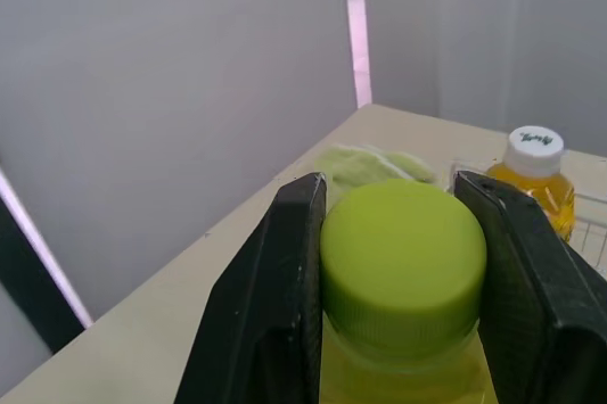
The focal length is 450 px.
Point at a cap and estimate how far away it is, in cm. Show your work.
Location: (534, 153)
Edges: (507, 145), (560, 157)
Size in the image = sqrt((560 - 507)^2 + (157 - 145)^2) = 54 px
Physical size: about 2.9 cm
Depth = focal length * physical size / size in the image = 450 * 2.9 / 54 = 24.2 cm
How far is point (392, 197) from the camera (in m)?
0.09
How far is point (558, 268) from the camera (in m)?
0.06
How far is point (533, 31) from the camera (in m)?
0.89
